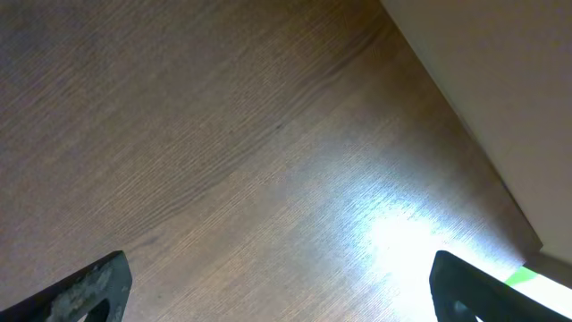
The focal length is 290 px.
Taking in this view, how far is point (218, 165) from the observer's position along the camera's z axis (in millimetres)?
331

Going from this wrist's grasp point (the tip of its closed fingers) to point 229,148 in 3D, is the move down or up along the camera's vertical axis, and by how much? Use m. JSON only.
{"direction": "up", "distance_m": 0.047}

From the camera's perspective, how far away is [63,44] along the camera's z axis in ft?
0.955

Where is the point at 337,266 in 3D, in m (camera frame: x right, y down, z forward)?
(0.069, 0.136, 0.372)

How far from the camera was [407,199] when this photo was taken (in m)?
0.375

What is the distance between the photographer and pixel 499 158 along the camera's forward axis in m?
0.362

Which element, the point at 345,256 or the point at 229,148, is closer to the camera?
the point at 229,148

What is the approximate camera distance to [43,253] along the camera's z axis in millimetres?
313

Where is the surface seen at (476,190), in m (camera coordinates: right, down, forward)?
(0.262, 0.041, 0.389)

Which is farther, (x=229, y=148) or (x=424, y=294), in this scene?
(x=424, y=294)

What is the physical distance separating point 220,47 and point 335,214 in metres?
0.237

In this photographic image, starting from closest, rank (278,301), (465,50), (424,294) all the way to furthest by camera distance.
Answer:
(465,50), (278,301), (424,294)

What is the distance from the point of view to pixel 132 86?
0.306m

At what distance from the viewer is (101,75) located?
0.300 m

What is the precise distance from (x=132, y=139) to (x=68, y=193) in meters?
0.090

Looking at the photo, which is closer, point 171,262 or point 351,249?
point 171,262

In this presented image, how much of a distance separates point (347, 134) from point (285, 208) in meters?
0.116

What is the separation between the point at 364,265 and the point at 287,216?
12.4 centimetres

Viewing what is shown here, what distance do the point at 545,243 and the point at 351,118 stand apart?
334mm

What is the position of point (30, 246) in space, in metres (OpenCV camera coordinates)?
(-0.273, 0.093, 0.310)

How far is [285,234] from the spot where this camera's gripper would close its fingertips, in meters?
0.266

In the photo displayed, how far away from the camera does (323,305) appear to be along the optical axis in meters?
0.376

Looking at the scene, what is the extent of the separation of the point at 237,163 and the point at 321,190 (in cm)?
10.7

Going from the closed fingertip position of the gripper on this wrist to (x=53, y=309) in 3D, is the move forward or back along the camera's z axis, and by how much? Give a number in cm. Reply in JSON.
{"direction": "back", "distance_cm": 3.2}

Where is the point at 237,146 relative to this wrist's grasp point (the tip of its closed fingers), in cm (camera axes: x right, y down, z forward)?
(-5.2, -5.1, 23.7)

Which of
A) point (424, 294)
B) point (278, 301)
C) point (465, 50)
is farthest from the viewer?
point (424, 294)

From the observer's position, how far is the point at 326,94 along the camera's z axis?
1.118 feet
